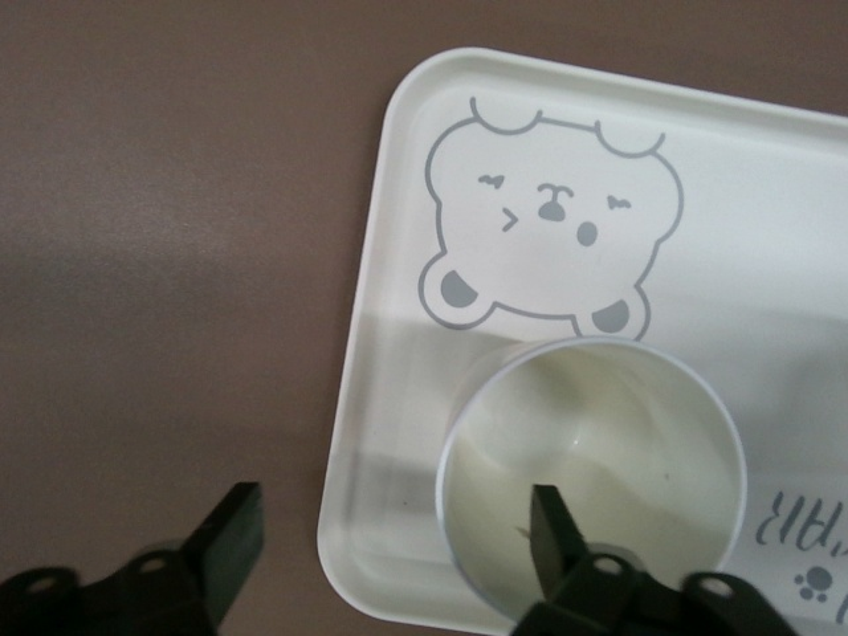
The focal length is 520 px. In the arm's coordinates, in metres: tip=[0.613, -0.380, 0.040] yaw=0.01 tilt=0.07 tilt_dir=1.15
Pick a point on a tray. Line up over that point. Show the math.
Tray: at (398, 199)
Spot straight below the gripper: (399, 474)
Offset right in the image ≈ 0.003 m
Offset up in the image ≈ 0.110 m
Image right, in the arm's axes = (cos(yaw), sin(yaw)) = (cos(0.01), sin(0.01)) = (1.000, 0.010)
Image up, in the arm's axes = (-sin(yaw), cos(yaw)) = (-0.010, 1.000)
Move = offset right × image right + offset up × image up = 0.003 × (1.000, 0.010) + 0.110 × (-0.010, 1.000) = (0.002, 0.110) m
Goal = tip + move = (0.613, -0.380) + (0.002, 0.110) = (0.615, -0.270) m
Length of the move = √(0.002² + 0.110²) = 0.110 m
Lined up already (within 0.02 m)? 0.110 ≥ 0.02, so no
